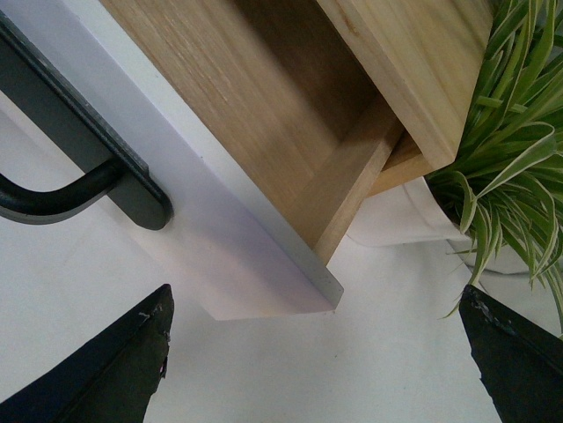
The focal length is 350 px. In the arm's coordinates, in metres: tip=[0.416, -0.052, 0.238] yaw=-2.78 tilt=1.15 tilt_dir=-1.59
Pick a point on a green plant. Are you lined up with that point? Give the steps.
Green plant: pixel (519, 133)
Going straight down, the gripper lands at: (103, 352)
Offset right in the picture ≈ 0.212 m
Offset up in the picture ≈ 0.162 m
Picture right, in the arm's axes = (cos(yaw), sin(yaw)) = (cos(-2.78), sin(-2.78)) = (-0.935, -0.354)
Picture up, in the arm's axes = (-sin(yaw), cos(yaw)) = (0.354, -0.935)
Move = offset right × picture right + offset up × picture up = 0.212 × (-0.935, -0.354) + 0.162 × (0.354, -0.935) = (-0.141, -0.227) m
Target = tip + move = (0.416, -0.052) + (-0.141, -0.227) = (0.275, -0.279) m
Length of the move = √((-0.141)² + (-0.227)²) = 0.267 m
Lined up (within 0.02 m)? 0.267 ≥ 0.02, so no
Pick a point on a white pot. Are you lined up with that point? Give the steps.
White pot: pixel (396, 219)
Going straight down, the gripper lands at: (103, 352)
Offset right in the picture ≈ 0.225 m
Offset up in the picture ≈ 0.139 m
Picture right, in the arm's axes = (cos(yaw), sin(yaw)) = (cos(-2.78), sin(-2.78)) = (-0.935, -0.354)
Picture up, in the arm's axes = (-sin(yaw), cos(yaw)) = (0.354, -0.935)
Move = offset right × picture right + offset up × picture up = 0.225 × (-0.935, -0.354) + 0.139 × (0.354, -0.935) = (-0.161, -0.210) m
Target = tip + move = (0.416, -0.052) + (-0.161, -0.210) = (0.255, -0.262) m
Length of the move = √((-0.161)² + (-0.210)²) = 0.265 m
Lined up (within 0.02 m)? 0.265 ≥ 0.02, so no
